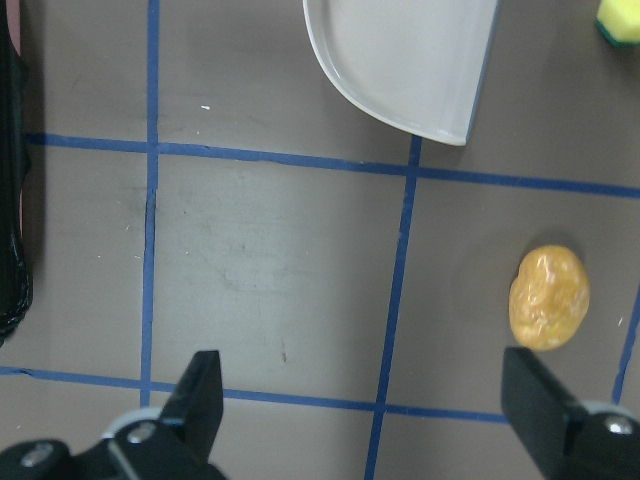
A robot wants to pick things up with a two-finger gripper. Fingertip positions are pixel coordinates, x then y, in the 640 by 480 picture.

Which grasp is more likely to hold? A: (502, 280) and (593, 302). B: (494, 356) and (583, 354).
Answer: A

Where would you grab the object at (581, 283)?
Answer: [[500, 295], [591, 296]]

